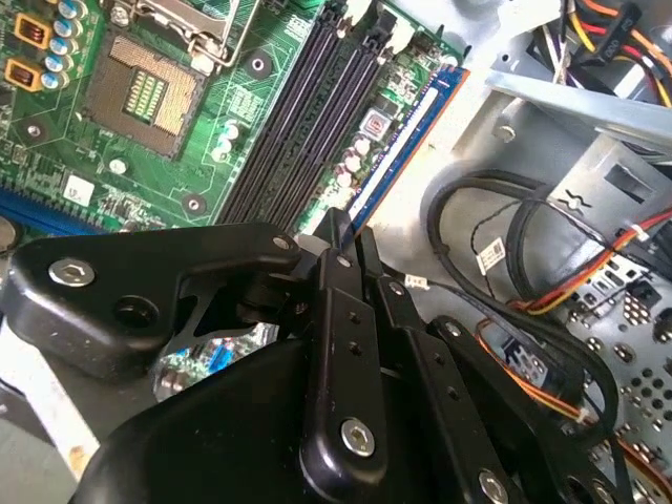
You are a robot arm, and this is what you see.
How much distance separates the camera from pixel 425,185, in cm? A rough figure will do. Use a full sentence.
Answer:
Measured from the camera, pixel 425,185 is 23 cm away.
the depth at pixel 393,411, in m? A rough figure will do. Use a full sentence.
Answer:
From where the picture was taken, pixel 393,411 is about 0.08 m away.
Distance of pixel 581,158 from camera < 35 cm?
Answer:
yes
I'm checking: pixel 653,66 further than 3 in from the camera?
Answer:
yes
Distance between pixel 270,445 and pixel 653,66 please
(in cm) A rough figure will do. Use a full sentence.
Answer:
Going straight from pixel 270,445 to pixel 653,66 covers 22 cm.
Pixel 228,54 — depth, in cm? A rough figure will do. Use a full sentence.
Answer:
From where the picture was taken, pixel 228,54 is about 18 cm away.
